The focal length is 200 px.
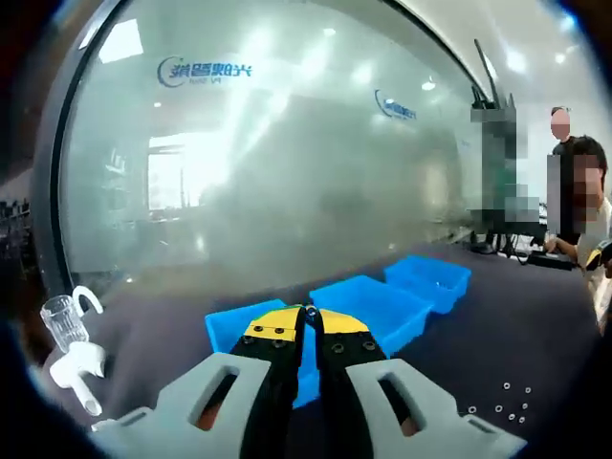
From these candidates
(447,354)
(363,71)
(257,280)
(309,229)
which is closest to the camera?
(447,354)

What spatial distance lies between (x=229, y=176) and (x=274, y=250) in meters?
0.192

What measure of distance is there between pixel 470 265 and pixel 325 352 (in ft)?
1.954

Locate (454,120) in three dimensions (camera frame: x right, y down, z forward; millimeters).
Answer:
(884, -623, 907)

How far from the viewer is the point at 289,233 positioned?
0.468 meters

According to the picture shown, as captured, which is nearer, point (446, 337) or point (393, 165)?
point (446, 337)

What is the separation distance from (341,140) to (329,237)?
264 millimetres

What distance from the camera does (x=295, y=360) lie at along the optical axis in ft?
0.204

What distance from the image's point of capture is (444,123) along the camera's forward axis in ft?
2.697

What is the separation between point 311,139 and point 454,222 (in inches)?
36.40

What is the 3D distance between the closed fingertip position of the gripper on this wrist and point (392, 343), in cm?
15.9

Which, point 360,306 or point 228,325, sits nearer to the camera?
point 228,325

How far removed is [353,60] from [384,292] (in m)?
0.689

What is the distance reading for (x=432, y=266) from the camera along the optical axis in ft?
1.278

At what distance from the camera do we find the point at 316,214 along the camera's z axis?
1.628 ft

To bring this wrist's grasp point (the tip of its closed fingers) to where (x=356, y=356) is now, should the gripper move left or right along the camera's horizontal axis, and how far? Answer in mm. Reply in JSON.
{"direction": "right", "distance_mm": 19}

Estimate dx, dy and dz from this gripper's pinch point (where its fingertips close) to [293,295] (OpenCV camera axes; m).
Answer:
(-0.038, 0.112, 0.291)

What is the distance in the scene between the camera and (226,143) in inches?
14.93

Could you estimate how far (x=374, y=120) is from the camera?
1.867 ft

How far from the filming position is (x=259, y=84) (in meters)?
0.392

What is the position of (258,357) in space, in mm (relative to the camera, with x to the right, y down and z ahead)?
(-20, 50, 60)

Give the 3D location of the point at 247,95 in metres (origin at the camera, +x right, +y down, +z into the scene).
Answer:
(-0.148, -0.288, 0.384)

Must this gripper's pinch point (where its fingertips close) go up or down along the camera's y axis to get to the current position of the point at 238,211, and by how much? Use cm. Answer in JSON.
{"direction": "up", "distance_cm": 6.9}

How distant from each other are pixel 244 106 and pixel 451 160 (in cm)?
102.7

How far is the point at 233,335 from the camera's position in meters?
0.242

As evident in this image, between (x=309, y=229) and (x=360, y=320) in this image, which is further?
(x=309, y=229)

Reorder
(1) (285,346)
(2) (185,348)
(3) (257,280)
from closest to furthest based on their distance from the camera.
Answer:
1. (1) (285,346)
2. (2) (185,348)
3. (3) (257,280)
